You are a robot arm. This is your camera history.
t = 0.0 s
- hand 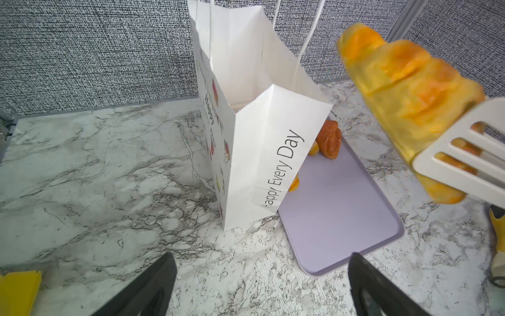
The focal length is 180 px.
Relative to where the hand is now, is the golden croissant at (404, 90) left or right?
right
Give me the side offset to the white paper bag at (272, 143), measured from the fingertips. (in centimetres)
1.5 right
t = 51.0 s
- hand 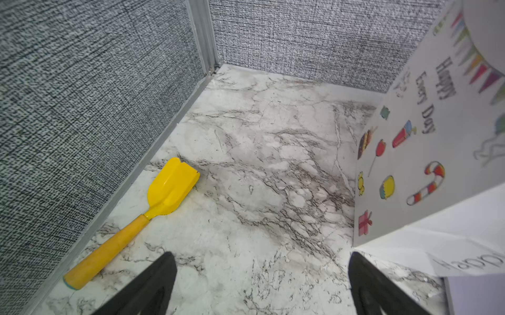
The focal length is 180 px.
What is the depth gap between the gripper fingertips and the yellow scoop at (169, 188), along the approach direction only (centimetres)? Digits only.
18.7
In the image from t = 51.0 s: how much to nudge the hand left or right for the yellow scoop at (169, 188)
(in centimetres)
15.1 left
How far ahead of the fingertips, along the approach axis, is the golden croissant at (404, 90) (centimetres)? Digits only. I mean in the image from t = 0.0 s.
5.8
